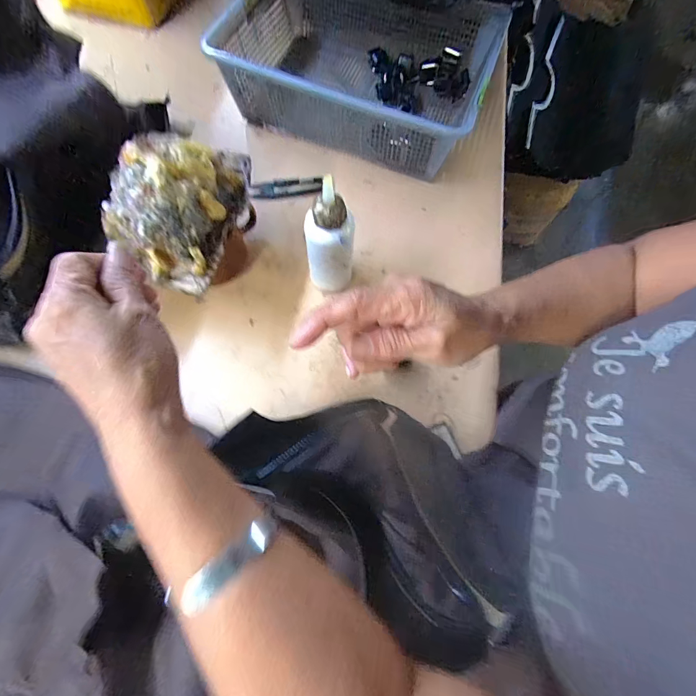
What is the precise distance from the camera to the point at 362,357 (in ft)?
0.663

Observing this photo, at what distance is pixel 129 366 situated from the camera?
0.570ft

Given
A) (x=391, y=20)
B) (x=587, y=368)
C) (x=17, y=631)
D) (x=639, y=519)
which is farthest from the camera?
(x=391, y=20)

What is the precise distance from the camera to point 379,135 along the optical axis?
447 millimetres

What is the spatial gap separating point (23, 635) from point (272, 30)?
0.674 meters

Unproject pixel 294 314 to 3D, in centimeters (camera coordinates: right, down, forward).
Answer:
(-5.8, -3.7, 39.1)

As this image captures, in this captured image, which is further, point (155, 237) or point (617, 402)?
point (155, 237)

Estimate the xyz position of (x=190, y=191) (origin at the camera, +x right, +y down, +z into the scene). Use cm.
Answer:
(-13.2, -13.1, 30.0)

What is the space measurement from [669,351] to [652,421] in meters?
0.043

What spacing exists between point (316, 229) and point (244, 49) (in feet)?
0.997

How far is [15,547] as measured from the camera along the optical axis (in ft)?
0.980

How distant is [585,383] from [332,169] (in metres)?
0.374

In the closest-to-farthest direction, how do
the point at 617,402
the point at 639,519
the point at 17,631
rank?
the point at 639,519, the point at 617,402, the point at 17,631

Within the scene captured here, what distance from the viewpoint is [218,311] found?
0.382 m

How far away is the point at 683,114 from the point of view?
1.587 metres

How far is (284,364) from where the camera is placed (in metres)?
0.372

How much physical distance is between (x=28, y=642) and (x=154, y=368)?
27.1 centimetres

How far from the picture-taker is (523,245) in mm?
1350

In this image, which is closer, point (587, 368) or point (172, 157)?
point (587, 368)

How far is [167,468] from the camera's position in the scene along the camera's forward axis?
164 millimetres

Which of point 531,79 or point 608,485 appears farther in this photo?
point 531,79

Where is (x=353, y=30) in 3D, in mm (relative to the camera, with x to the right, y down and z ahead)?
(7, -441, 499)

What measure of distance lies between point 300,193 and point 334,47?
0.248 m
